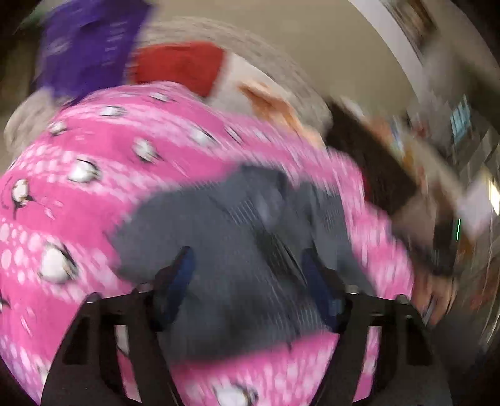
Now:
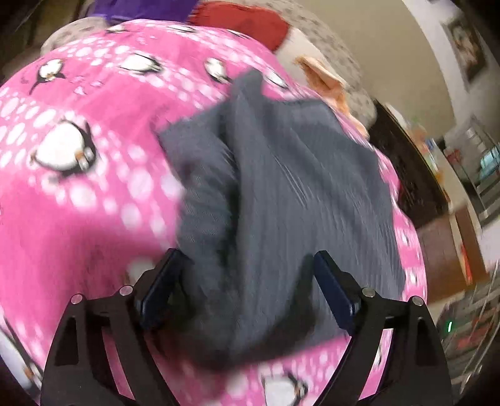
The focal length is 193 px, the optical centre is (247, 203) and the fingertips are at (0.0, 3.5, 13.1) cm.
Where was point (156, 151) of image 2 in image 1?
[112, 252]
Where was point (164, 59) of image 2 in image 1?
[101, 158]
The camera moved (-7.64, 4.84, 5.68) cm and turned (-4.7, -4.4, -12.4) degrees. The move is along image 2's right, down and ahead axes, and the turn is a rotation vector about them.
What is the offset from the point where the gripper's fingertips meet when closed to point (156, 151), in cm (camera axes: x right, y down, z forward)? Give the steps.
In image 1: (112, 252)
Lens distortion: too large to triangulate
Depth ≈ 13.1 cm
Right of the camera ≈ -6.9 cm
Down from the camera ≈ -4.0 cm
From the fingertips = (right, down, depth) - fingertips = (-6.9, -4.0, 13.1) - (0.0, 3.5, 13.1) = (-6.9, -7.5, 0.0) cm
If I closed now, would that point be between the fingertips? no
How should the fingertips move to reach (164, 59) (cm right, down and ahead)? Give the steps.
In image 1: (101, 158)
Lens distortion: too large to triangulate
Depth ≈ 17.0 cm
Right of the camera ≈ -10.0 cm
Down from the camera ≈ -17.5 cm
From the fingertips = (right, down, depth) - fingertips = (-10.0, -17.5, 17.0) - (0.0, 3.5, 13.1) = (-10.0, -21.0, 3.9) cm
If I closed now, would that point be between the fingertips? no
